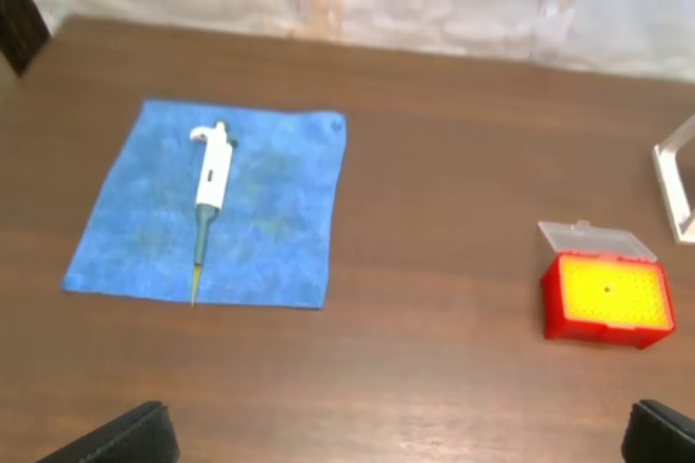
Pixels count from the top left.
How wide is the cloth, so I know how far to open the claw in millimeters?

300

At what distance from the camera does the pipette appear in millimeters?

591

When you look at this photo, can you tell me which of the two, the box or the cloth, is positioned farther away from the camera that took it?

cloth

